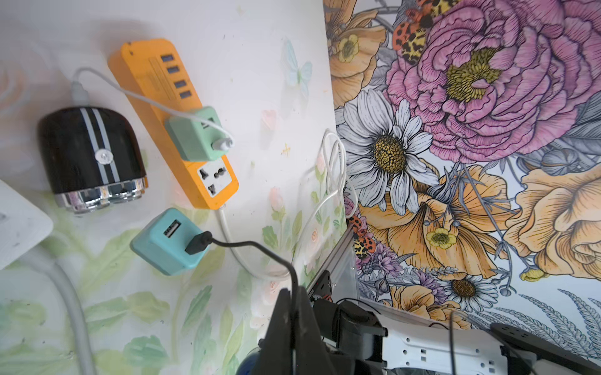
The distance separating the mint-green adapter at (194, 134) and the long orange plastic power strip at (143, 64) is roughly 7.3 centimetres.
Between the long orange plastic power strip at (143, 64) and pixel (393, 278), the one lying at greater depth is pixel (393, 278).
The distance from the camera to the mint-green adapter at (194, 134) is 17.3 centimetres.
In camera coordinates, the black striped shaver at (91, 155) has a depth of 15.0 centimetres.
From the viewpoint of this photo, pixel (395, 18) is 49.7 centimetres away.
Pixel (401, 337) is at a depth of 35.6 centimetres.
